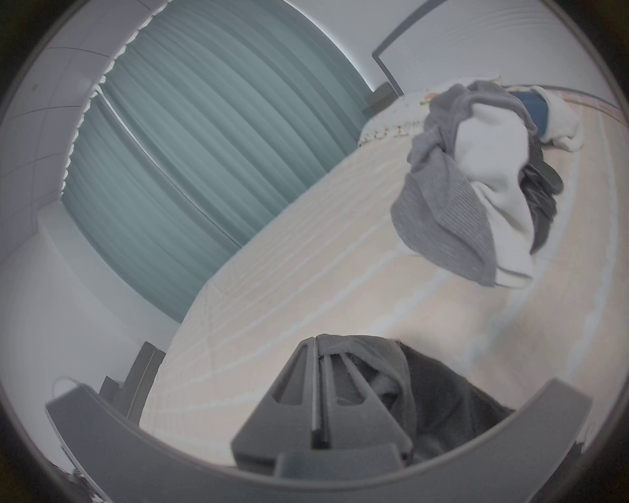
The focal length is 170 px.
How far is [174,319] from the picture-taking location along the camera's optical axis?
6.012ft

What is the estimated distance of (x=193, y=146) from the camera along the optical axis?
102.0 centimetres

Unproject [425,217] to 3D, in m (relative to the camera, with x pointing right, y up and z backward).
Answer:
(0.120, 0.037, -0.161)

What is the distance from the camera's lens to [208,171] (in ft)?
3.725

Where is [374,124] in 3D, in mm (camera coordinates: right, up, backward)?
(314, 661, -728)

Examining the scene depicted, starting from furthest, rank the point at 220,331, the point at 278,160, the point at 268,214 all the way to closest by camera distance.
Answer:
the point at 268,214
the point at 278,160
the point at 220,331

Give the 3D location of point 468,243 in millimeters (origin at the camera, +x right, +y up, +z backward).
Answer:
(126, 7, -110)

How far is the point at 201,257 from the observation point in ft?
4.785

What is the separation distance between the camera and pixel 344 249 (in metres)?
0.313

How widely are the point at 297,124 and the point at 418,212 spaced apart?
1.325 m

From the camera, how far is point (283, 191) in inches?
51.88

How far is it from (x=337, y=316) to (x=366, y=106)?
160.4 cm

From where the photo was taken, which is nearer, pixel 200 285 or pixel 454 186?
pixel 454 186

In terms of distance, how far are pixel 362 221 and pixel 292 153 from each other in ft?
3.721

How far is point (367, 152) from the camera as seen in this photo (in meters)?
0.702

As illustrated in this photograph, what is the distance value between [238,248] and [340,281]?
1.425 m

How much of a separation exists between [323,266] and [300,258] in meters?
0.103

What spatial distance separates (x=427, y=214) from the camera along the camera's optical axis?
0.521 ft

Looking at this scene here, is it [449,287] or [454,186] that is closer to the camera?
[454,186]

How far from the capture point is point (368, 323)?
181 mm

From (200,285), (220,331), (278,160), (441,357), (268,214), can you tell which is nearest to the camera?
(441,357)

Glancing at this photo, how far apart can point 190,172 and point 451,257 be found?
1.623m

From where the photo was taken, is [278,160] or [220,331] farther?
[278,160]
